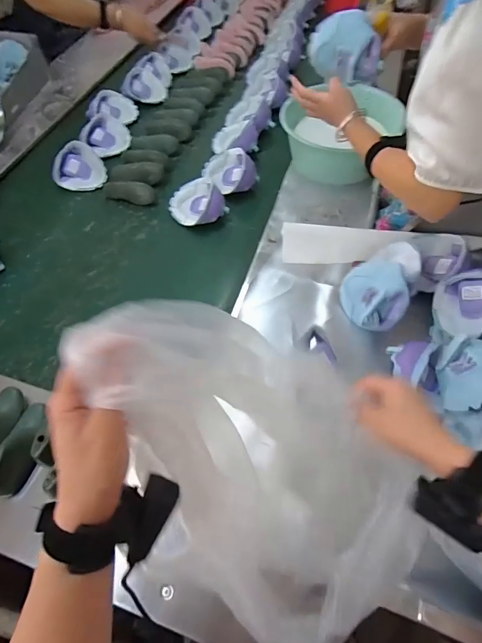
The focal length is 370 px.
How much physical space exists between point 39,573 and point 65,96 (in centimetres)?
147.0

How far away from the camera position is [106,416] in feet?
0.86

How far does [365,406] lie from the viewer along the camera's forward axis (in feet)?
1.32

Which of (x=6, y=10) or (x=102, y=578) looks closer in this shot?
(x=102, y=578)

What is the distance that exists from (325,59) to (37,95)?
3.285ft

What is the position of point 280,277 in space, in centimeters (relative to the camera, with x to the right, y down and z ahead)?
(8.7, -9.8, 82.9)

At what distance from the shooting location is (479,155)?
54.2 centimetres

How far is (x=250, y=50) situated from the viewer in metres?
1.37

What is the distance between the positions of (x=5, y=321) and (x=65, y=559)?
27.28 inches

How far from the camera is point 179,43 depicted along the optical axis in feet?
4.65

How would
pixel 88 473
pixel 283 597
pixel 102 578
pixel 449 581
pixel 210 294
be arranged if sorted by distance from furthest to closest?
pixel 210 294 → pixel 449 581 → pixel 283 597 → pixel 102 578 → pixel 88 473

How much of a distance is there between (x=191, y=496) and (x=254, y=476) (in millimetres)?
64

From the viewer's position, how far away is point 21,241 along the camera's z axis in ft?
3.08

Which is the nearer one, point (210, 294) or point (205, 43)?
point (210, 294)

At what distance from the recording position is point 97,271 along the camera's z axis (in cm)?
89.0

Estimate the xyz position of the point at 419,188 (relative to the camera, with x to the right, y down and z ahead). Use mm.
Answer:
(308, -229, 640)

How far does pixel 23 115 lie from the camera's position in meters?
1.19

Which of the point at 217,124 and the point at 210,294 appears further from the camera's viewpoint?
the point at 217,124

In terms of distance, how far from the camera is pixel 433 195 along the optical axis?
24.89 inches

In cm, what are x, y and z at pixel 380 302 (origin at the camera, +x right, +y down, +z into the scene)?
(24.4, -3.3, 65.0)

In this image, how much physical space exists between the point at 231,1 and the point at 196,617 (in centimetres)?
216.1

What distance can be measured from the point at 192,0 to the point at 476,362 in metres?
1.90

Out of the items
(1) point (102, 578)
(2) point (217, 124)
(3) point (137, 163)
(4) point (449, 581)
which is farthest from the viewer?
(2) point (217, 124)
